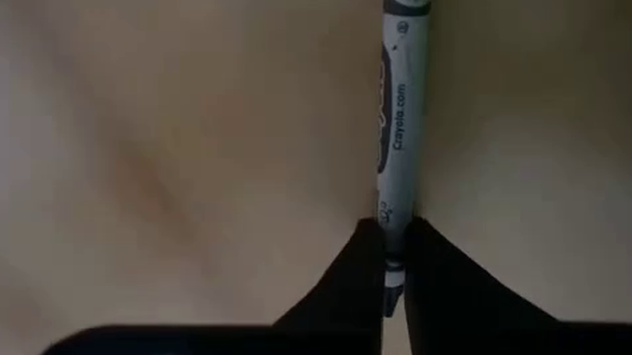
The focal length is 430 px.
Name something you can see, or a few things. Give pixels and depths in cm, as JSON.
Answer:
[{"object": "grey crayon", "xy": [402, 99], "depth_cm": 8.5}]

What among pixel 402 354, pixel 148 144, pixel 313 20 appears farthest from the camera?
pixel 402 354

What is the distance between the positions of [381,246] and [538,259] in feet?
0.160

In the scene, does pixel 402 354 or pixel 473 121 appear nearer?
pixel 473 121

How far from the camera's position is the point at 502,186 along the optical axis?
0.322 ft

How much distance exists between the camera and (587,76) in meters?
0.082

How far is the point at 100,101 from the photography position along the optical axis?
104mm

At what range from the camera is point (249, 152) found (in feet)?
0.343

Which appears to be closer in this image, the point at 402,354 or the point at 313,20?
the point at 313,20

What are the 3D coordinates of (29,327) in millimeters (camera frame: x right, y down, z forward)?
(-94, 50, 152)

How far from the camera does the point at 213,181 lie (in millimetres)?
110

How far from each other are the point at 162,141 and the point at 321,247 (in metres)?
0.048

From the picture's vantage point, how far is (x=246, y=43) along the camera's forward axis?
91 millimetres

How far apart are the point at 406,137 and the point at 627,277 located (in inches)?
2.84

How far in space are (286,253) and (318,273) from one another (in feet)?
0.035

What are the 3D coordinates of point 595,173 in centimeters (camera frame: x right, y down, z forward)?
(6.3, -0.1, 9.2)

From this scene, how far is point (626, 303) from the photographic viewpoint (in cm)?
10.9

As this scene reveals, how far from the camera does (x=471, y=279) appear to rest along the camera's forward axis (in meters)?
0.071
